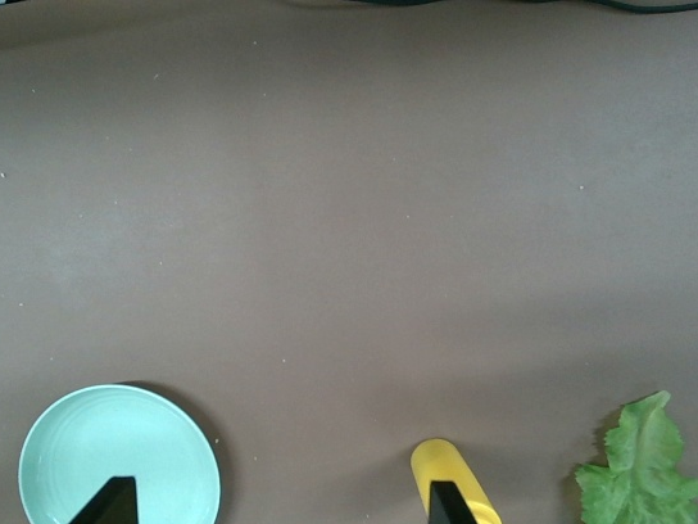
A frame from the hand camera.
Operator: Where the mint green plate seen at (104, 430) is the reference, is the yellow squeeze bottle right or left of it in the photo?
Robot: right
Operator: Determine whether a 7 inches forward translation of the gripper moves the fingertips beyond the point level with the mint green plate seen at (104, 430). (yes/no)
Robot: no
